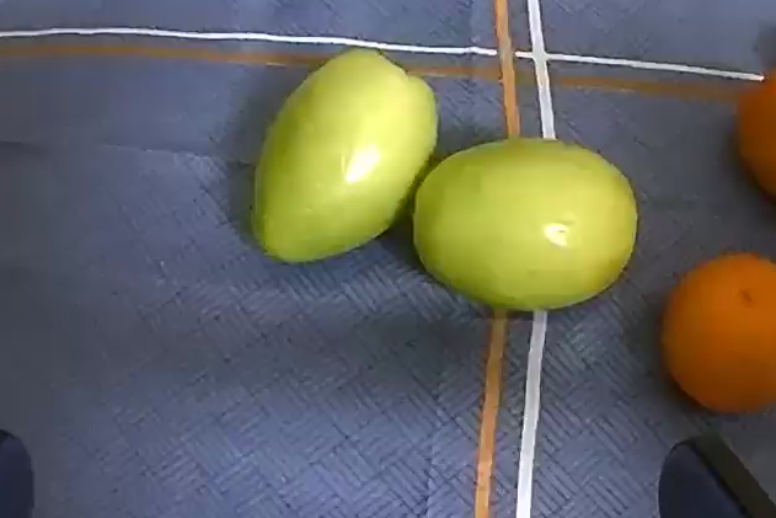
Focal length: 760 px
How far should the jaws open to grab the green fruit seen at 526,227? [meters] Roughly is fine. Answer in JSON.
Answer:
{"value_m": 0.05}
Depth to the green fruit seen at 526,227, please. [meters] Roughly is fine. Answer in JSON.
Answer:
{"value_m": 0.16}
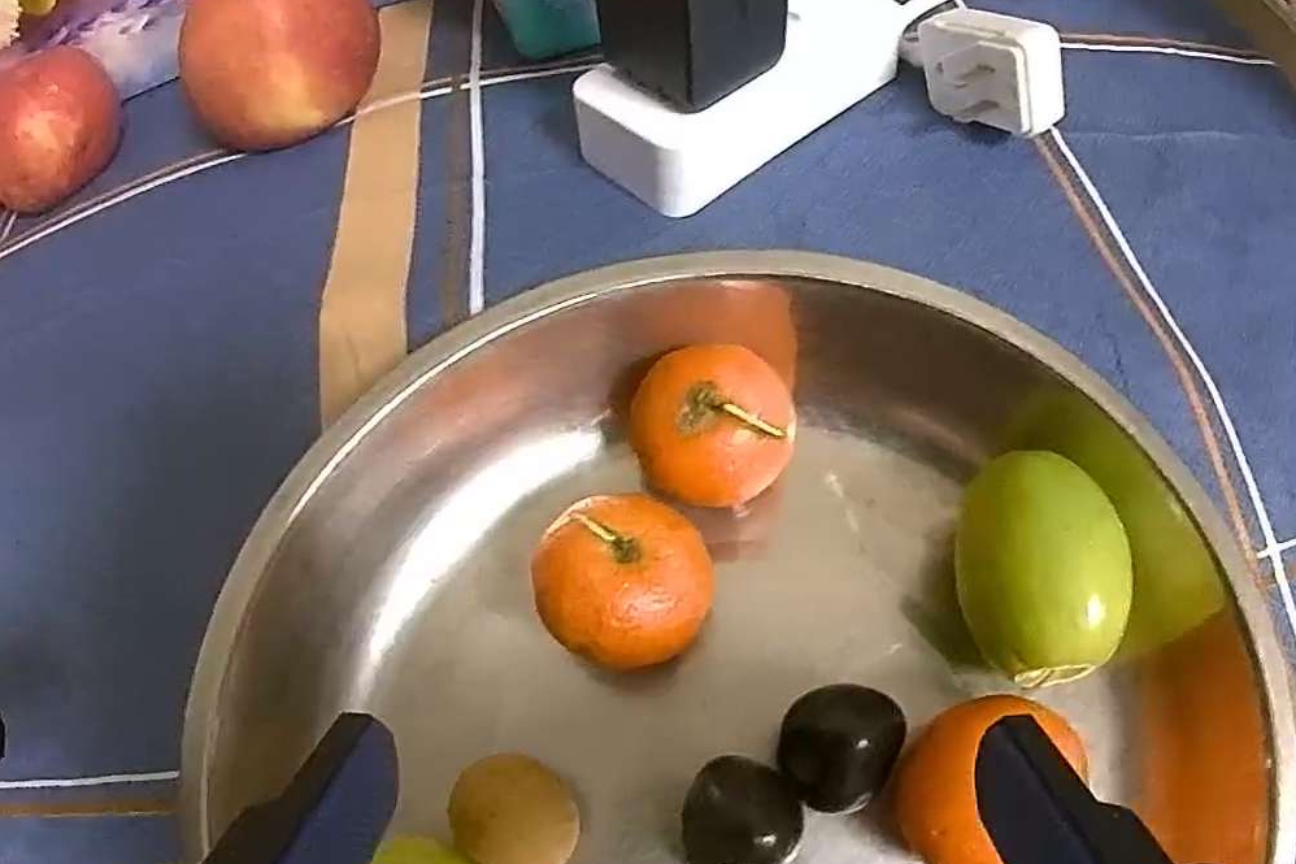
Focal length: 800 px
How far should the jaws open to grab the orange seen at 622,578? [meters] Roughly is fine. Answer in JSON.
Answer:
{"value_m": 0.04}
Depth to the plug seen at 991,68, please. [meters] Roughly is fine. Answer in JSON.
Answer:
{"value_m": 0.21}
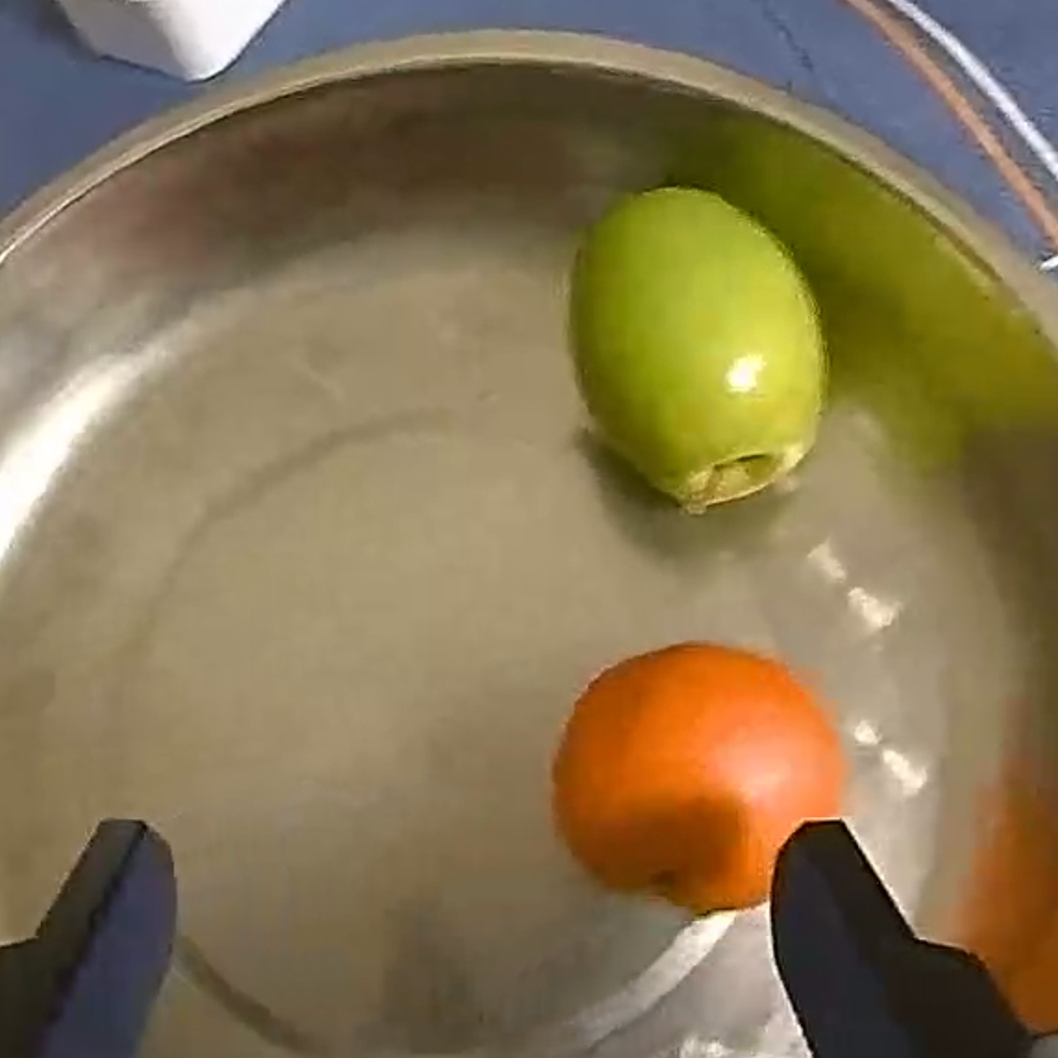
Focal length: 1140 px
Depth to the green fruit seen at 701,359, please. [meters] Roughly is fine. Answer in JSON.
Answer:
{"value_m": 0.16}
